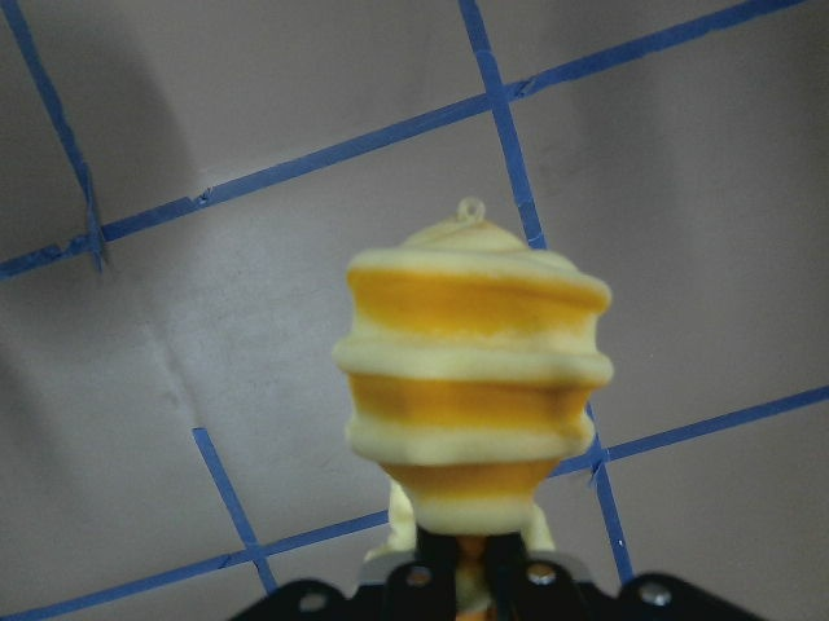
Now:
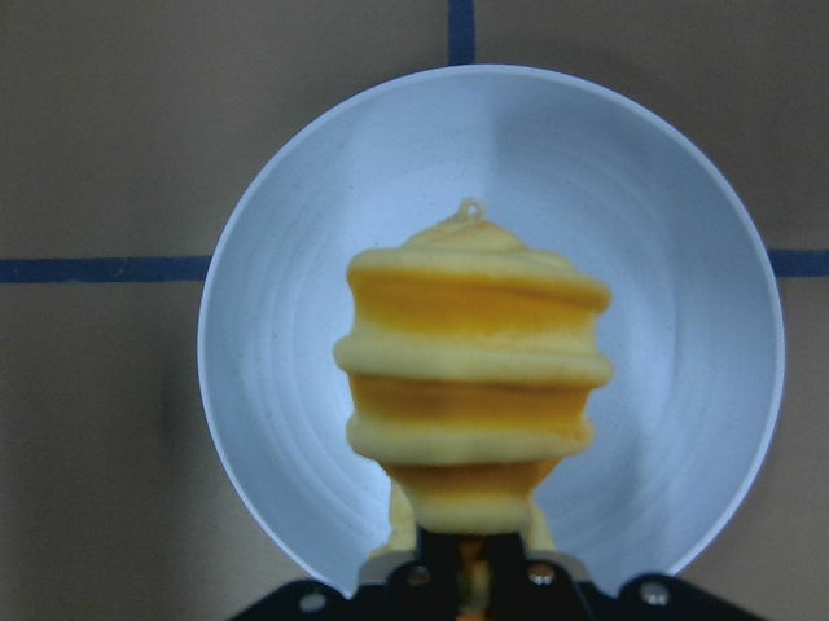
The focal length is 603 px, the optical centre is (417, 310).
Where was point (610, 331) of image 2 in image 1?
[209, 243]
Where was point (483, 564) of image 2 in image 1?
on the gripper
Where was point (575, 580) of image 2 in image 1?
on the gripper
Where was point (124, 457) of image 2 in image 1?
out of view
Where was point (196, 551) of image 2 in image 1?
[41, 454]
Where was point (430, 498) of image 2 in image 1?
moved
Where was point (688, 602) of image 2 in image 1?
on the gripper
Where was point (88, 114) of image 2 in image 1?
out of view
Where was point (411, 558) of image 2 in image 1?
on the gripper
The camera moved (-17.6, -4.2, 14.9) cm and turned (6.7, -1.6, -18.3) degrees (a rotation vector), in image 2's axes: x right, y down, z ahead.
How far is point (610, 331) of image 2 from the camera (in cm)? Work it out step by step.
Same point in image 1: (209, 243)
Lens distortion: small
Without the rotation = (209, 243) rotated by (-6.7, 1.6, 18.3) degrees = (250, 255)
Parallax in x = 250 - 610 = -360 px
Pixels from centre = 250 - 417 = -167 px
Depth = (focal length × move right - pixels from centre × move ahead) / parallax = (603 × (-17.6) - (-167) × 14.9) / (-360) = (-10612.8 - (-2488.3)) / (-360) = -8124.5 / (-360) = 22.6 cm
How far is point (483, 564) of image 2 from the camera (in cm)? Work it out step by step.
Same point in image 1: it moves with the camera, so can't triangulate
Depth by eye ≈ 12.3 cm
